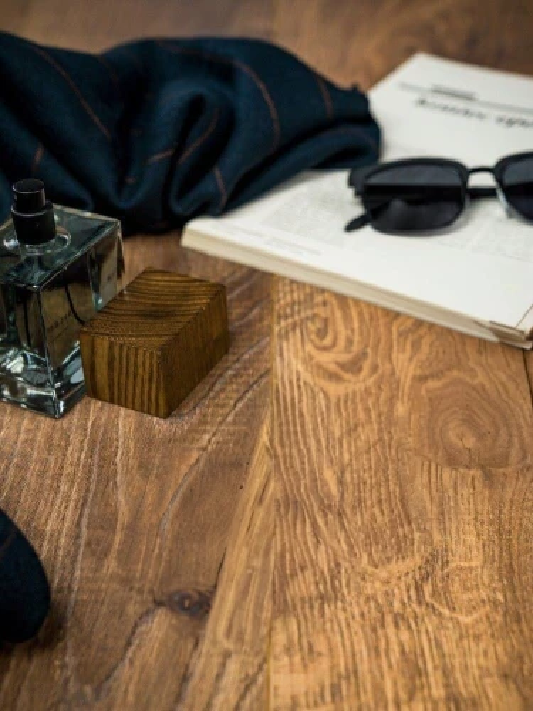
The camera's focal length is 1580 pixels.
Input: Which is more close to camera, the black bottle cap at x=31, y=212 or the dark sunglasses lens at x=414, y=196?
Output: black bottle cap
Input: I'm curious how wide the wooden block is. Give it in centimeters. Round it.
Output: 5
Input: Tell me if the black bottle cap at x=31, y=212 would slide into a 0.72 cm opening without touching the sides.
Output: Nope
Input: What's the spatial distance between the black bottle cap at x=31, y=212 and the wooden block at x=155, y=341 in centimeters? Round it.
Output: 7
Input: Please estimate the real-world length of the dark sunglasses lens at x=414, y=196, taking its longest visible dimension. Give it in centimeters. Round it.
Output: 5
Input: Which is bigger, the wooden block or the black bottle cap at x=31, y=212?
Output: wooden block
